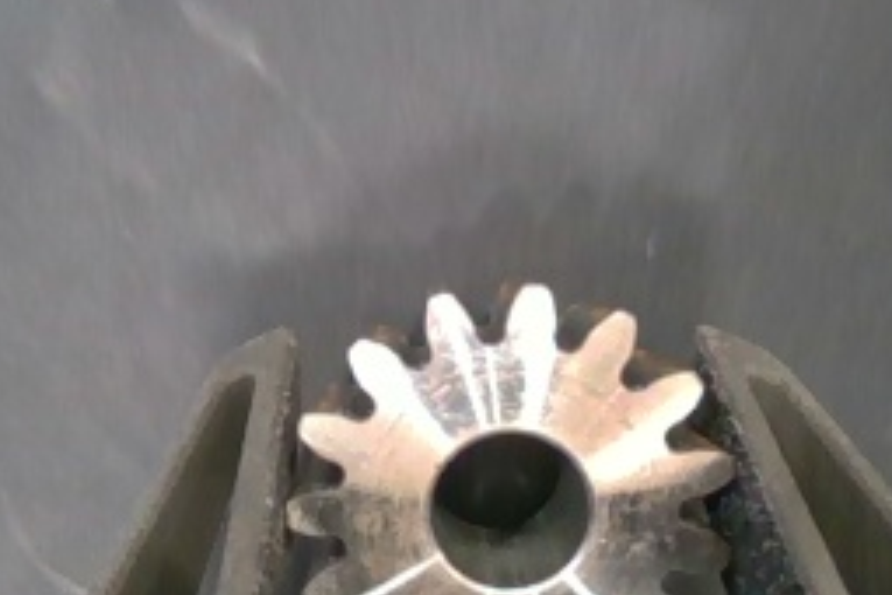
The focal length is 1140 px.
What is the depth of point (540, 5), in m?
0.126
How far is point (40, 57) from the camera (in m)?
0.132
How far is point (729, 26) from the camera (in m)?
0.124
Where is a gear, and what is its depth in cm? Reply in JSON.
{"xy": [536, 544], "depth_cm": 11.4}
